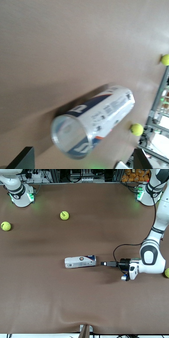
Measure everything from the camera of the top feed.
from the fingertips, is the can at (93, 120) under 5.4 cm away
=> no
